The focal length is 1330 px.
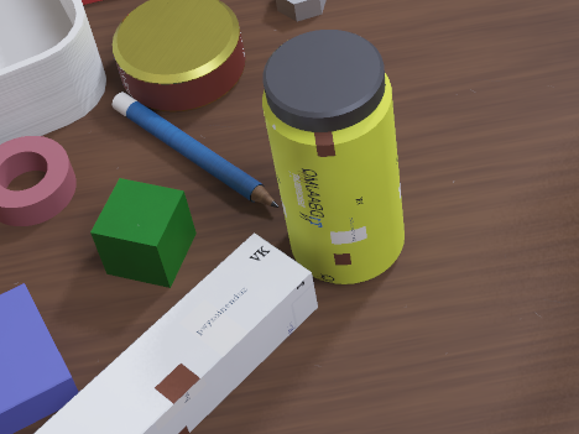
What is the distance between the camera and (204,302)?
29.17 inches

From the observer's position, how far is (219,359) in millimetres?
718

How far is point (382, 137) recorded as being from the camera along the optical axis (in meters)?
0.693

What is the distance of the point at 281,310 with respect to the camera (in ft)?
2.433

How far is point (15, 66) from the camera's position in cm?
83.7

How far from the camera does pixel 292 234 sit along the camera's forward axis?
2.507 feet

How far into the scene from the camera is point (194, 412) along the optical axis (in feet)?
2.382

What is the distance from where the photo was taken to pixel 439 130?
0.845 meters

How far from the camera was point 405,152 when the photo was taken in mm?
837
